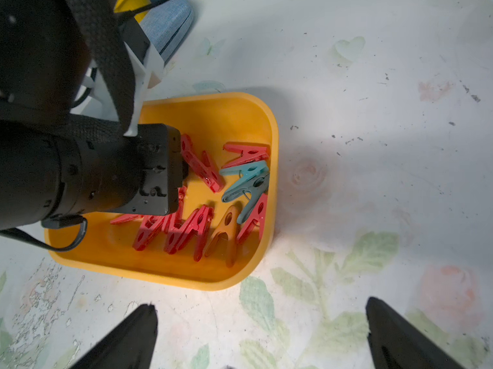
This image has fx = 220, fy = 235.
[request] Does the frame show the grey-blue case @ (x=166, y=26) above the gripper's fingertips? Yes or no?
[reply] yes
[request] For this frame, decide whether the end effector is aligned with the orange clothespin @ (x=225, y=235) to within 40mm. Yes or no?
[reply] no
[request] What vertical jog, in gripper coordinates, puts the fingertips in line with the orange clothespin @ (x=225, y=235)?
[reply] down by 62mm
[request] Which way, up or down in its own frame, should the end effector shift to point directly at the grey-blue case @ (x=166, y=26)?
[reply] up
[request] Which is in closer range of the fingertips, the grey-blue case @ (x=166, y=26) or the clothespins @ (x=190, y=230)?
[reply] the clothespins
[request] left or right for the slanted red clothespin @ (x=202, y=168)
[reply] left
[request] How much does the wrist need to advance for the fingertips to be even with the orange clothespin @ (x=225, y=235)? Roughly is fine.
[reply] 126mm
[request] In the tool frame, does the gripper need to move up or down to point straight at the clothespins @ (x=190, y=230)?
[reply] down
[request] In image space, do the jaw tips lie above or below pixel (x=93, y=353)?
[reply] above
